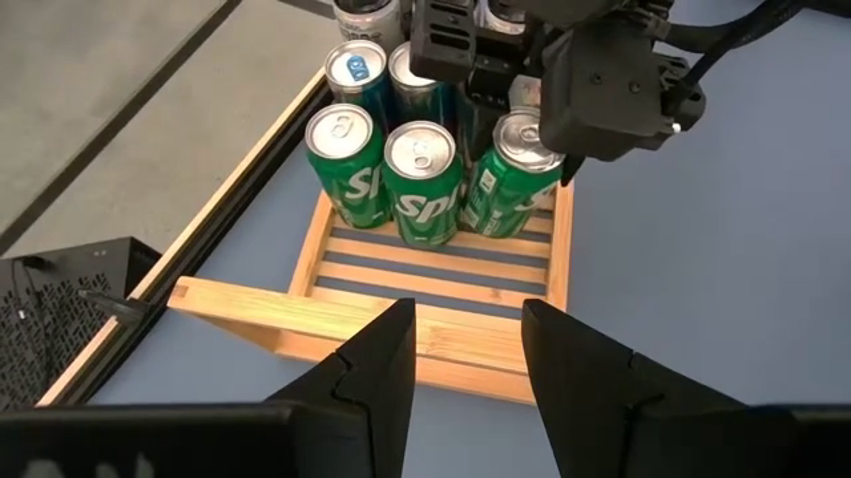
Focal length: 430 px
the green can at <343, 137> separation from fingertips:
27 cm
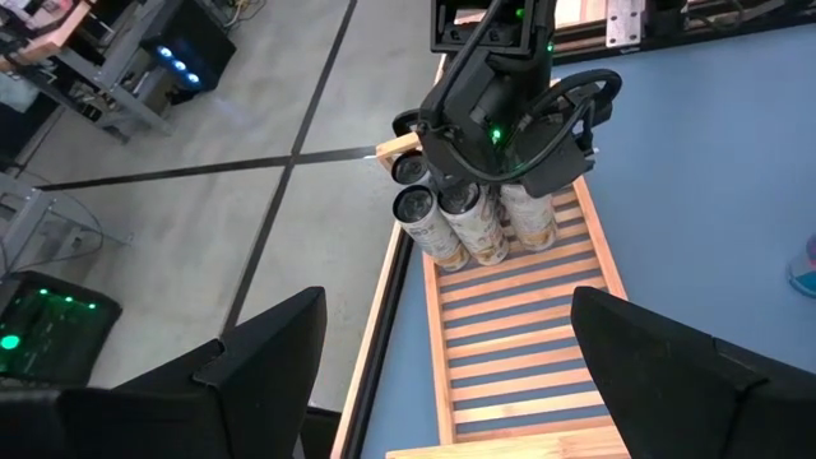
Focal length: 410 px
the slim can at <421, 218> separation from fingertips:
39 cm
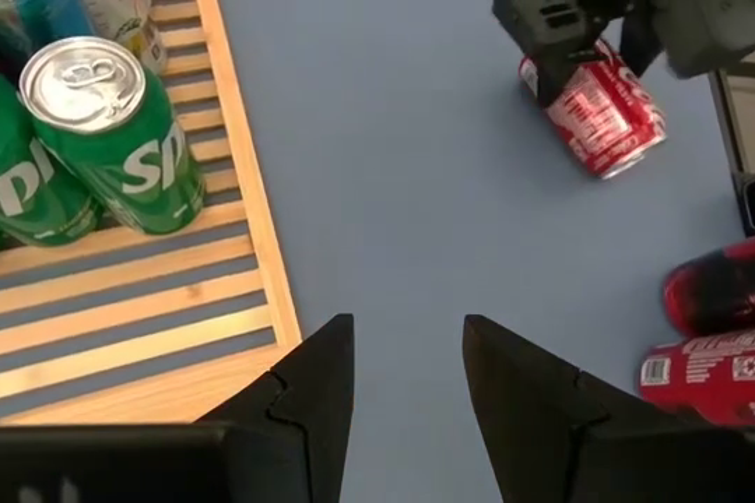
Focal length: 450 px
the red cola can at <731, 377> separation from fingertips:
25 cm
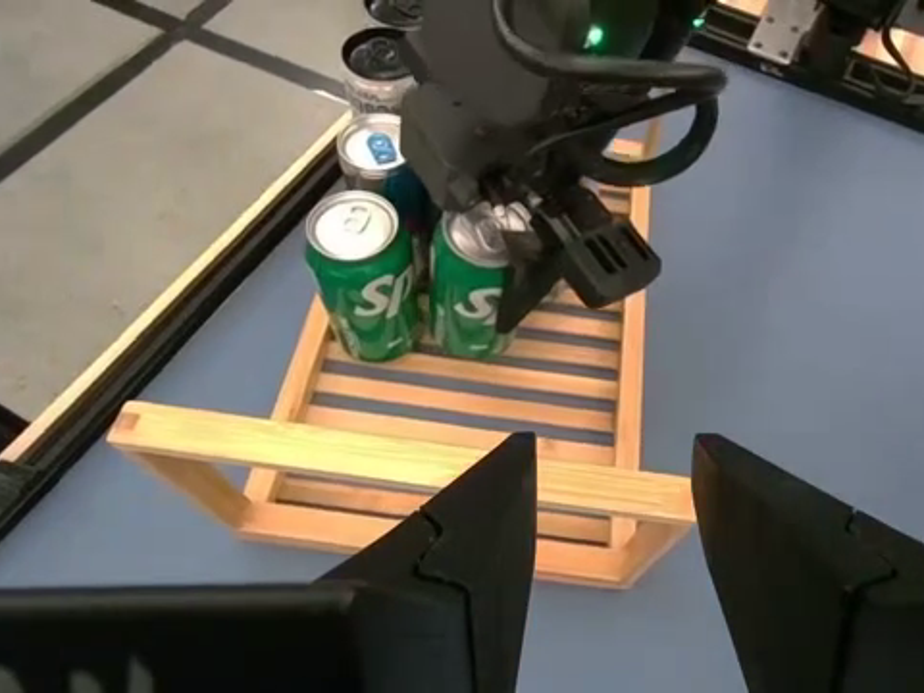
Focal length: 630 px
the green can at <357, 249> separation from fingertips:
30 cm
